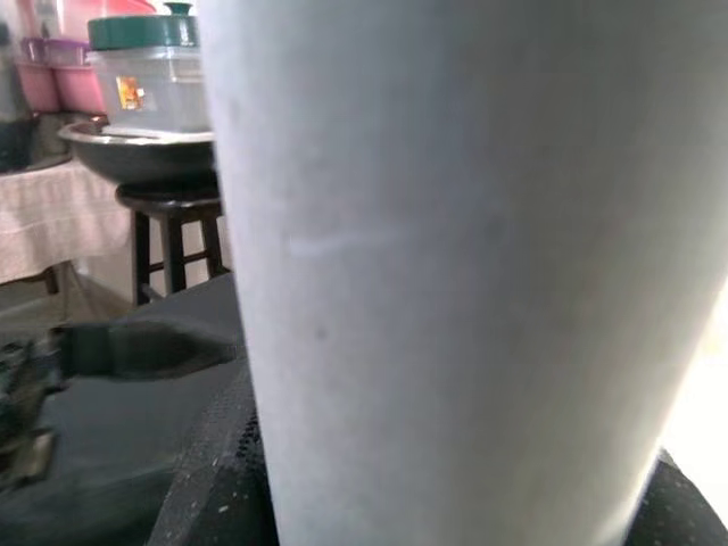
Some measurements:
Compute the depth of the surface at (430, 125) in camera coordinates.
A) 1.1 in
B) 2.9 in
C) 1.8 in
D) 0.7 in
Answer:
C) 1.8 in
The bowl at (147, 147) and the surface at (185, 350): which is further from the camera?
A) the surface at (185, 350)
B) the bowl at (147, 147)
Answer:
B) the bowl at (147, 147)
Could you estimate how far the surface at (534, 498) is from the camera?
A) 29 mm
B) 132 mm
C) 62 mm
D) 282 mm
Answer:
C) 62 mm
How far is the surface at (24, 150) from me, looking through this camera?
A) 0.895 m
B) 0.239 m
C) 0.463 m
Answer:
A) 0.895 m
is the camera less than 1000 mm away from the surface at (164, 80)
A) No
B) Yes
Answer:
B) Yes
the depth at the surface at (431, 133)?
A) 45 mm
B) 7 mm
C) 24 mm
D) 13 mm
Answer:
A) 45 mm
